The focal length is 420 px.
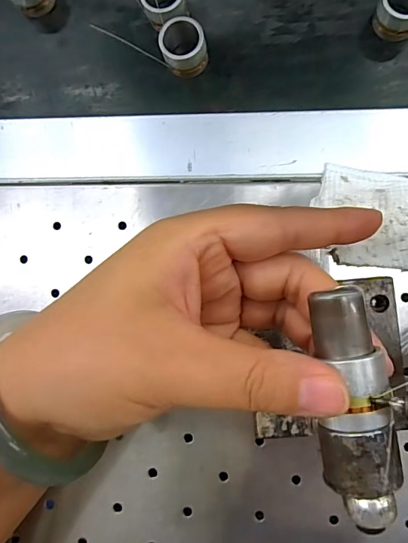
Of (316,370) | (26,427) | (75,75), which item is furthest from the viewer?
(75,75)

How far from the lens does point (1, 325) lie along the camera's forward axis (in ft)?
0.565

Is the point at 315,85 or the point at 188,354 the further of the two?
the point at 315,85

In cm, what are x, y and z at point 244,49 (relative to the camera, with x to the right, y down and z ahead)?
(2.4, -13.2, 24.2)

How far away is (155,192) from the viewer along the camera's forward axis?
24.4 cm

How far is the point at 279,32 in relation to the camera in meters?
0.239

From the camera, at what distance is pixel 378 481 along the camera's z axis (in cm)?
13.3

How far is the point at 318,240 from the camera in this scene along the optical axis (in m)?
0.167

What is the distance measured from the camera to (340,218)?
0.167m

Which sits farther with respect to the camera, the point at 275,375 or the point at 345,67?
the point at 345,67

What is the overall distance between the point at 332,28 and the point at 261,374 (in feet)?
0.685

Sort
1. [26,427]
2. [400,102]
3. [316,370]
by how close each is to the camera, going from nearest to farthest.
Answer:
[316,370] → [26,427] → [400,102]

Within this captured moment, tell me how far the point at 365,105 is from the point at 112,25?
16.1 centimetres

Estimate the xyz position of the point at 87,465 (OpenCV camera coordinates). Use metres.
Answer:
(-0.047, 0.078, 0.180)

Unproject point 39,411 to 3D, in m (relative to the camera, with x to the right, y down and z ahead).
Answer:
(-0.056, 0.048, 0.153)

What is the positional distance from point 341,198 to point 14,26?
22.8cm

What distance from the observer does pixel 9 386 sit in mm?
154

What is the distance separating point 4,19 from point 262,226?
9.06 inches

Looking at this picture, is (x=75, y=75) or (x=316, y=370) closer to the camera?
(x=316, y=370)

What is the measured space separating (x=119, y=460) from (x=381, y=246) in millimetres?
188

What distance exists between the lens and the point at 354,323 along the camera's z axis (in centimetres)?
14.1

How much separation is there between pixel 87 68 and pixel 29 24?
0.049 meters

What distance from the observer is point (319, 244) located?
16.9 cm
